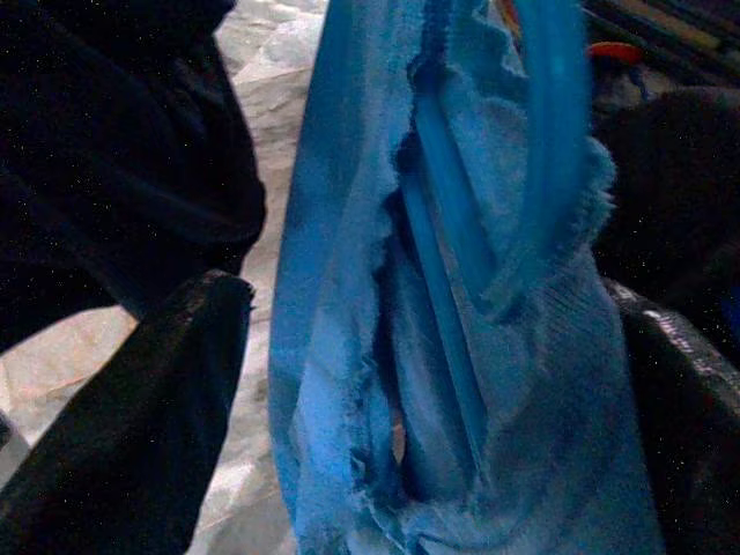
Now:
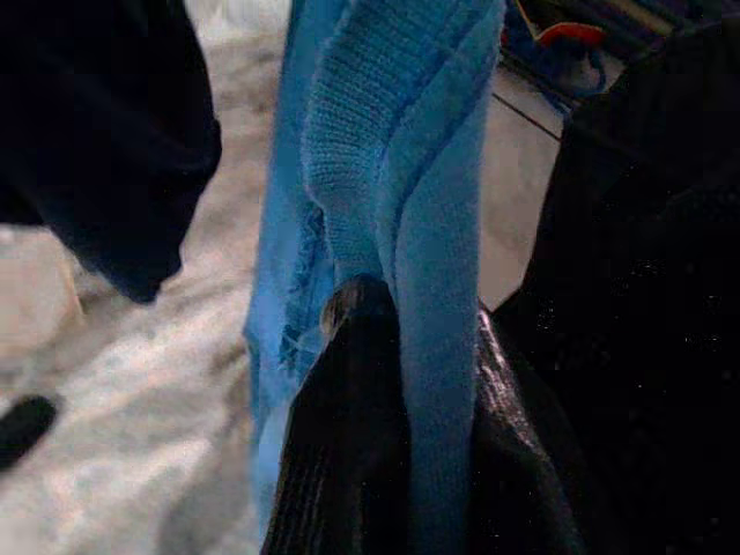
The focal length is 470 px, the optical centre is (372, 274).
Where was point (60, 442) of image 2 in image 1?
hidden
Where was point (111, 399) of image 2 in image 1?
hidden
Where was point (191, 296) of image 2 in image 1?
hidden
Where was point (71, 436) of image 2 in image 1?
hidden
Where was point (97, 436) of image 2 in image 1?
hidden
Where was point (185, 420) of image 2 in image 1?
[232, 444]
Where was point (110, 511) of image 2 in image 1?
hidden
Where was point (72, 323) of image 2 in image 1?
hidden
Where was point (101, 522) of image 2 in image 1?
hidden
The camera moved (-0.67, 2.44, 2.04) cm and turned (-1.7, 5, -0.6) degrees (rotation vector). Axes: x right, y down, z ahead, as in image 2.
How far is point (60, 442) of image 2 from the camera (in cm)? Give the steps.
In image 1: hidden, so can't triangulate
Depth ≈ 69.6 cm
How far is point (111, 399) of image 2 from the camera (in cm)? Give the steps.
In image 1: hidden, so can't triangulate
Depth ≈ 73.7 cm
